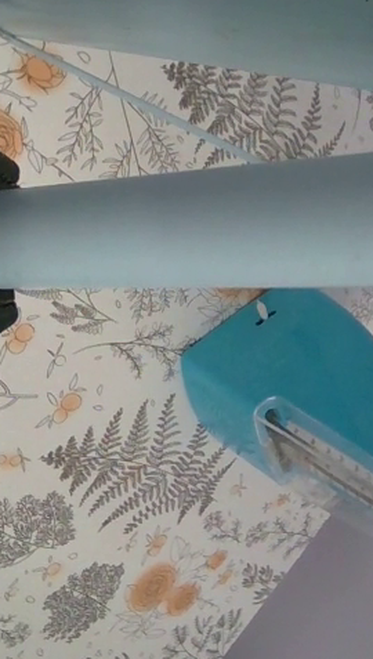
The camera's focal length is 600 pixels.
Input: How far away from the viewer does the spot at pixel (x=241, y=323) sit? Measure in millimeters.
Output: 390mm
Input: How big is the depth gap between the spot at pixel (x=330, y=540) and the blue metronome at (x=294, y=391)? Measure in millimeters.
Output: 271mm
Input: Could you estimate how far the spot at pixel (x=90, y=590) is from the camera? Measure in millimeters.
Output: 438mm
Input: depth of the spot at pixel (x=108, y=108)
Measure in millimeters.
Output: 288mm
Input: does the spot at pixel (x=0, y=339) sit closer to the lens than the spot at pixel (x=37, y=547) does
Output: yes
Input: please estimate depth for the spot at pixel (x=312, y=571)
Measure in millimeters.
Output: 620mm
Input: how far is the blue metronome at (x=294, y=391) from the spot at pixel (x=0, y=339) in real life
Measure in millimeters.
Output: 163mm
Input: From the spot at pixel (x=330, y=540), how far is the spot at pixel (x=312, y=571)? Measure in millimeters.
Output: 33mm
